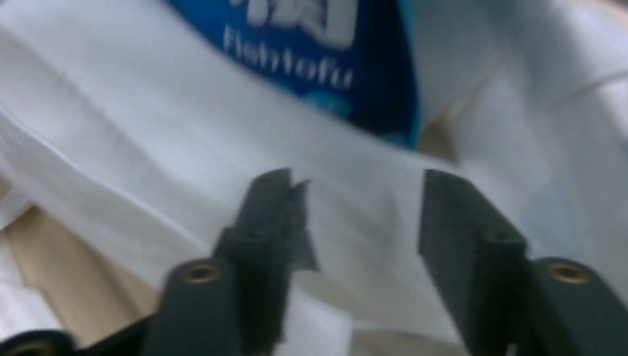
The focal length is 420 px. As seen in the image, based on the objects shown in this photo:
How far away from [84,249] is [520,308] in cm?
19.8

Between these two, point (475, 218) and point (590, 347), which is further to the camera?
point (475, 218)

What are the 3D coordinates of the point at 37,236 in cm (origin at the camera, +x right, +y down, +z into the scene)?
(-13.7, 2.9, 21.0)

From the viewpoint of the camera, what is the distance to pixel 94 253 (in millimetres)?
203

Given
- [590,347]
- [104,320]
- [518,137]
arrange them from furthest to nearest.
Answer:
[104,320], [518,137], [590,347]

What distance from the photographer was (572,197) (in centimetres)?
13.1

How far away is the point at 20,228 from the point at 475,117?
222 millimetres

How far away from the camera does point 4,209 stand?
0.22m

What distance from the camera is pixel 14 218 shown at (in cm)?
21.5

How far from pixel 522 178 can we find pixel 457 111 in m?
0.04

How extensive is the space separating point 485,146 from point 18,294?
21.4 cm

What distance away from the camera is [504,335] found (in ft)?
0.24

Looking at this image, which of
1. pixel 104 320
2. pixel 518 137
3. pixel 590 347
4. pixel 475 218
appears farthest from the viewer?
pixel 104 320

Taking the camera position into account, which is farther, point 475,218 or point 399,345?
point 399,345

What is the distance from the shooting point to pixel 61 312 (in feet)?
0.62

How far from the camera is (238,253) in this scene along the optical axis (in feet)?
0.24

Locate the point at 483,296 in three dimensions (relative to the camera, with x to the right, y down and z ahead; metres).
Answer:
(0.029, 0.021, 0.073)

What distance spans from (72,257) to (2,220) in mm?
46

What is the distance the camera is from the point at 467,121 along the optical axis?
17.1 centimetres

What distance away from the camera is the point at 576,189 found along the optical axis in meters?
0.13

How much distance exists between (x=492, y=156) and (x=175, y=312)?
0.14 m

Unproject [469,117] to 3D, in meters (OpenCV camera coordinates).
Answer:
(0.063, -0.025, 0.170)
